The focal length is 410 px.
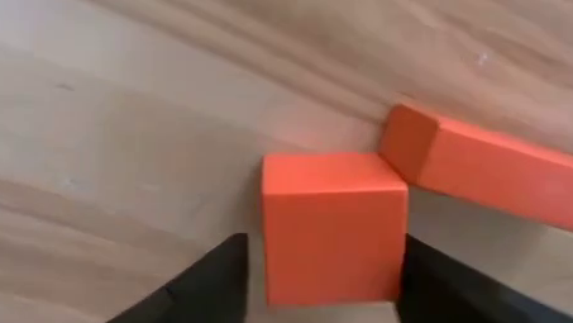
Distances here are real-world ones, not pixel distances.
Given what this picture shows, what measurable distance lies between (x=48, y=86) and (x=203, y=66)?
41 mm

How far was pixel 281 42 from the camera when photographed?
106 mm

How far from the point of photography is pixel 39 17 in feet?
0.334

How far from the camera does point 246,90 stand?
109 millimetres

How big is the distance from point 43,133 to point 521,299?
0.117m

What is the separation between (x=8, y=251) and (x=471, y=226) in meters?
0.138

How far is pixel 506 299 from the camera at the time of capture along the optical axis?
6.8 cm

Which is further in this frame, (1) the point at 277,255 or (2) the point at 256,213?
(2) the point at 256,213

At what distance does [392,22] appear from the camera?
10.6 cm

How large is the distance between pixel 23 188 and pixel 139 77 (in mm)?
46

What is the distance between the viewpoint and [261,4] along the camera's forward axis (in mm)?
103

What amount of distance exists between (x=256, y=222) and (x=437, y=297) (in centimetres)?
5.7

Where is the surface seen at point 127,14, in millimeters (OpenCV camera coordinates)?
(-40, -36, 103)

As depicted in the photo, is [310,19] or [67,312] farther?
[67,312]

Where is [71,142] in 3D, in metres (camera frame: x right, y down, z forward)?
(-0.058, -0.005, 0.111)

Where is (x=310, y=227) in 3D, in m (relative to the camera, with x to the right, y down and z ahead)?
(0.005, 0.014, 0.087)

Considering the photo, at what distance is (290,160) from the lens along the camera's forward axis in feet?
0.357

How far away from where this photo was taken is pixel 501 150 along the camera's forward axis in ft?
0.281

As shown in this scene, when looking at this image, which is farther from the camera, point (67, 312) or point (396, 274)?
point (67, 312)

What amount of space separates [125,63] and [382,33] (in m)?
0.066

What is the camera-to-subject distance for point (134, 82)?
0.352 feet
